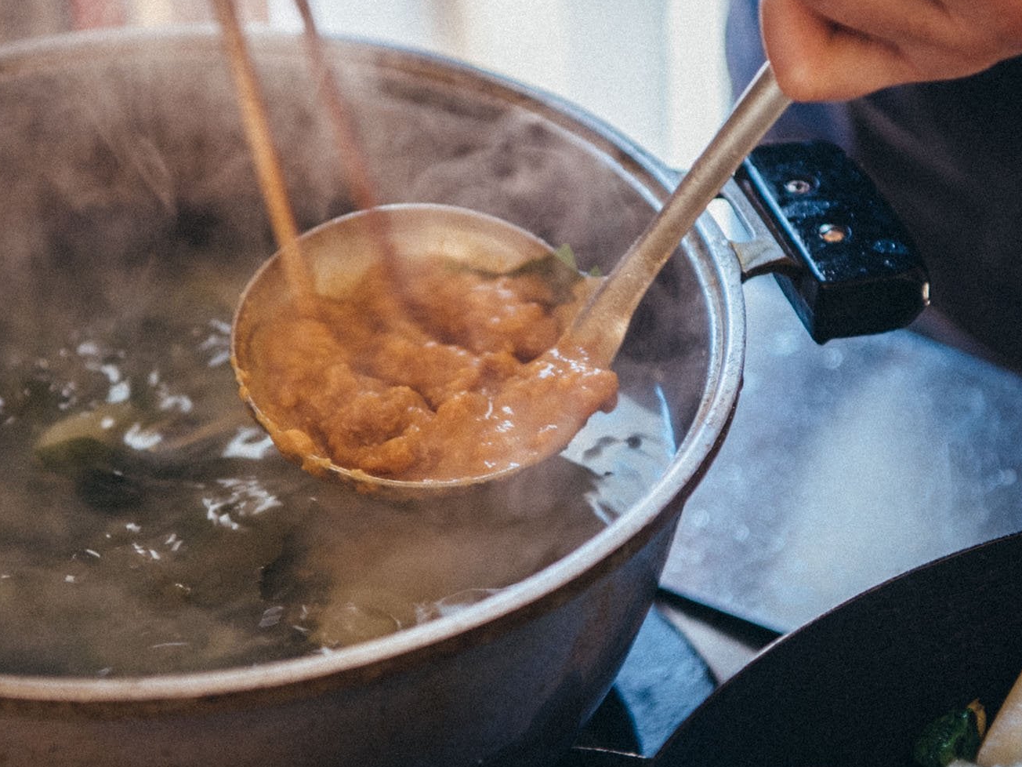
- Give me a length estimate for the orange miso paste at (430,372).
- The actual length of the orange miso paste at (430,372) is close to 9.4 centimeters.
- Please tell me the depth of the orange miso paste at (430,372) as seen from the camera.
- The orange miso paste at (430,372) has a depth from the camera of 36.9 centimeters.
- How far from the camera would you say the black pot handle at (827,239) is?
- The camera sees the black pot handle at (827,239) at a depth of 34.8 centimeters.
